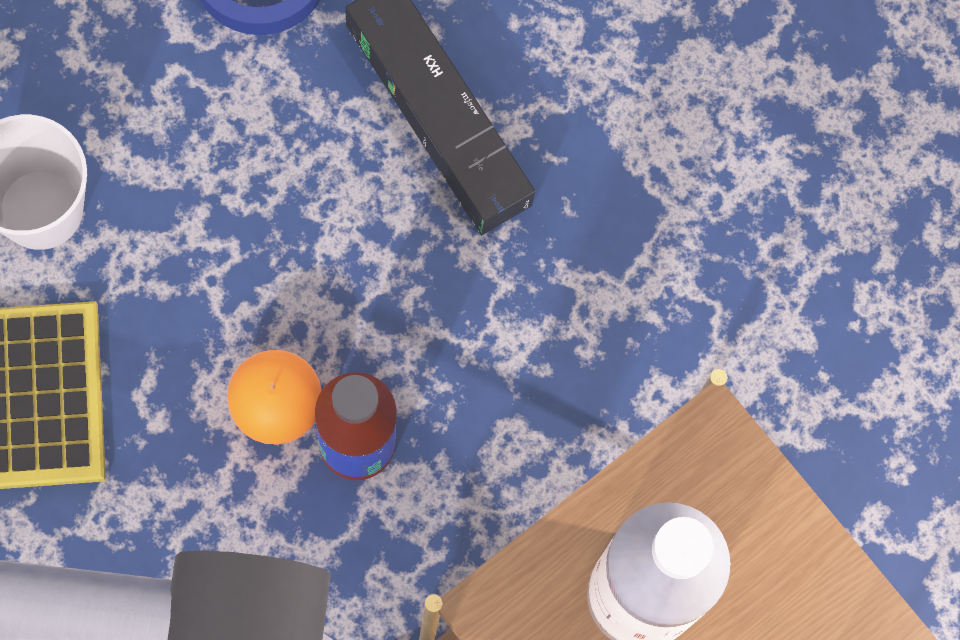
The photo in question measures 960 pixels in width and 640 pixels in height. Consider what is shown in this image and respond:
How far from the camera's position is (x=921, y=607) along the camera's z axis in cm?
167.2

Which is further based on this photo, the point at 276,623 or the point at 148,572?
the point at 148,572

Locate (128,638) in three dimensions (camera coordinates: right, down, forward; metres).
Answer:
(-0.153, 0.139, 1.021)

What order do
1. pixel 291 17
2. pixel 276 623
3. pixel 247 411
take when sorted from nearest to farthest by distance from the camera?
pixel 276 623, pixel 247 411, pixel 291 17

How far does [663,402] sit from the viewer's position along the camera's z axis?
5.578 ft

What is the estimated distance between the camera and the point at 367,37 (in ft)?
5.625

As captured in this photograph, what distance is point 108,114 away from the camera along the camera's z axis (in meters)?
1.734

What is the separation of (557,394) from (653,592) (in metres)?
0.483

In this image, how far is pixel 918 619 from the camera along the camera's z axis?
4.551 feet

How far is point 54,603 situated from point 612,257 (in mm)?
759

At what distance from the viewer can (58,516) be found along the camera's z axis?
1.662 metres

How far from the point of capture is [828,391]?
170.7 centimetres

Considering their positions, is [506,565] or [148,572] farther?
[148,572]

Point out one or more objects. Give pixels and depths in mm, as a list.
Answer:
- cup [40, 181]: 1716 mm
- bottle [658, 574]: 1213 mm

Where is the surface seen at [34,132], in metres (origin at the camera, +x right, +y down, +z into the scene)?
(-0.316, -0.133, 1.661)

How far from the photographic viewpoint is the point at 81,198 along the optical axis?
5.362 feet

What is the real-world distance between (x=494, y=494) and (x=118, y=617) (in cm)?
67.4

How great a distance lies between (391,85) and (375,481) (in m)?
0.292
